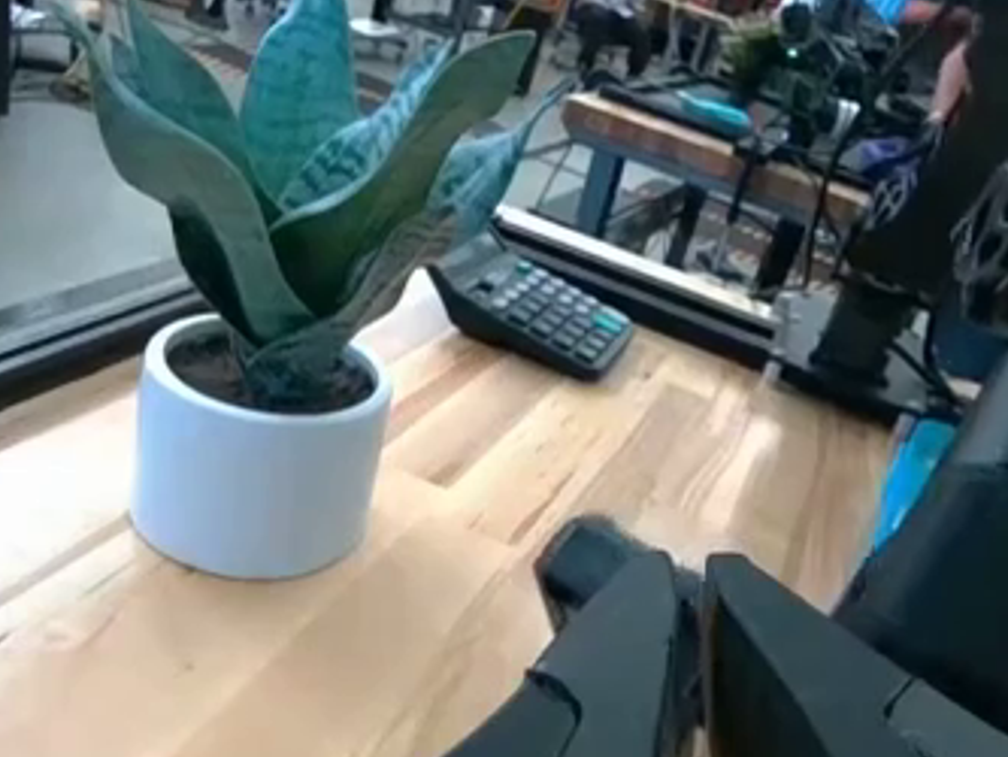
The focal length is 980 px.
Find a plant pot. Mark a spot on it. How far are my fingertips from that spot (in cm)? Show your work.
Where the fingertips would meet: at (706, 605), depth ≈ 11.0 cm
Plant pot: at (255, 479), depth ≈ 37.4 cm
Ahead = object depth - fingertip depth = 37.4 - 11.0 = 26.4 cm
Right of the fingertips ≈ -14.7 cm
Down from the fingertips ≈ -0.2 cm
Straight-line distance = √(ahead² + right² + down²) = √(26.4² + (-14.7)² + (-0.2)²) = 30.2 cm
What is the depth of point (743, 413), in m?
0.702
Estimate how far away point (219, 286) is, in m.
0.356
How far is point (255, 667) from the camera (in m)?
0.355
